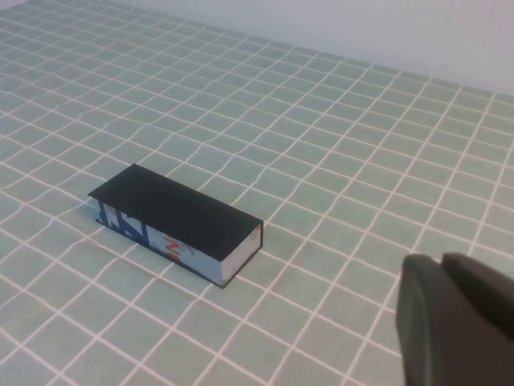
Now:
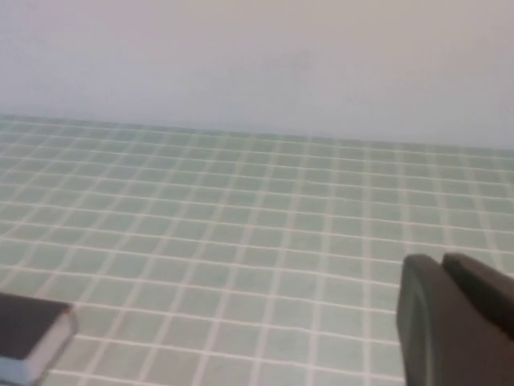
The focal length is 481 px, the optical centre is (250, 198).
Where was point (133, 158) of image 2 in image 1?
[328, 90]
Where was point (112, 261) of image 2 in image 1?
[298, 190]
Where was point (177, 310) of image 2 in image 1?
[357, 255]
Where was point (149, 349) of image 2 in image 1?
[328, 285]
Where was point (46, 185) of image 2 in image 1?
[245, 102]
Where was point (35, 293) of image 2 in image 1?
[229, 203]
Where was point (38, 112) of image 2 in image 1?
[244, 28]
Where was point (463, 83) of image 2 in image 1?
out of view
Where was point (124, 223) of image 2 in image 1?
[313, 155]
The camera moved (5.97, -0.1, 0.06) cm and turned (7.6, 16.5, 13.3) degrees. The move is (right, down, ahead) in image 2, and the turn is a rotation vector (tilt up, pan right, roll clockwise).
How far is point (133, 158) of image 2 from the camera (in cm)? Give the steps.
Same point in image 1: (328, 90)
Lens distortion: small
Without the rotation = (328, 90) rotated by (-7.6, -16.5, -13.3) degrees = (170, 157)
Disparity in x = 170 - 133 = 37 px
Pixels from centre = 170 - 250 = -80 px
Depth = (focal length * move right - pixels from centre * move ahead) / disparity = (481 * 5.97 - (-80) * 0.06) / 37 = (2871.57 - (-4.8)) / 37 = 2876.37 / 37 = 77.7 cm
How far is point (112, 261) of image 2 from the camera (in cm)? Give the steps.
Same point in image 1: (298, 190)
Lens distortion: small
Without the rotation = (298, 190) rotated by (-7.6, -16.5, -13.3) degrees = (164, 260)
Disparity in x = 164 - 112 = 52 px
Pixels from centre = 164 - 250 = -86 px
Depth = (focal length * move right - pixels from centre * move ahead) / disparity = (481 * 5.97 - (-86) * 0.06) / 52 = (2871.57 - (-5.16)) / 52 = 2876.73 / 52 = 55.3 cm
